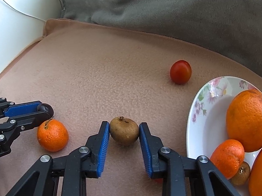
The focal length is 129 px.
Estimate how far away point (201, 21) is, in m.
0.148
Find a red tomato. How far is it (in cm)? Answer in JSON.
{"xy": [180, 72], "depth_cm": 15.3}
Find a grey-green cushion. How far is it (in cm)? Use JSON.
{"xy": [195, 3], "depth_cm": 13.3}
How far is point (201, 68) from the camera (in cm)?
17.5
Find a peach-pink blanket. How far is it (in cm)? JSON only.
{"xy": [101, 70], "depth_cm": 19.8}
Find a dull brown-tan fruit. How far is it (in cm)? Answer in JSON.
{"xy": [124, 131], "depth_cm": 10.9}
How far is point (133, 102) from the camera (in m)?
0.157
